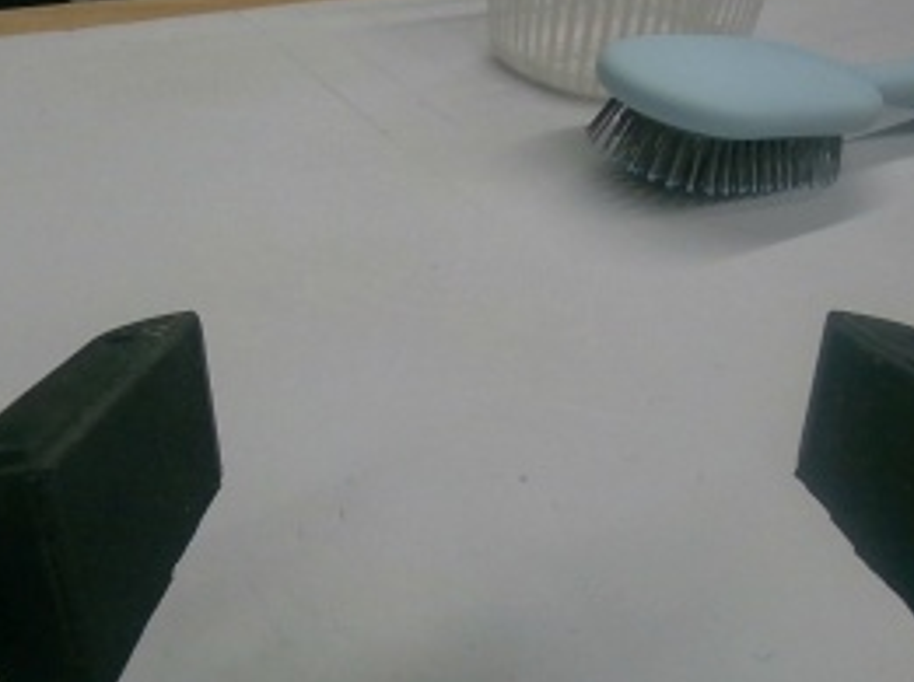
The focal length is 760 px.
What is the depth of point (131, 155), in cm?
26.7
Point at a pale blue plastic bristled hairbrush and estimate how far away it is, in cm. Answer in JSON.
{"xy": [726, 117], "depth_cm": 24.6}
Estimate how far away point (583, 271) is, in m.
0.24
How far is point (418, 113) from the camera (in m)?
0.31
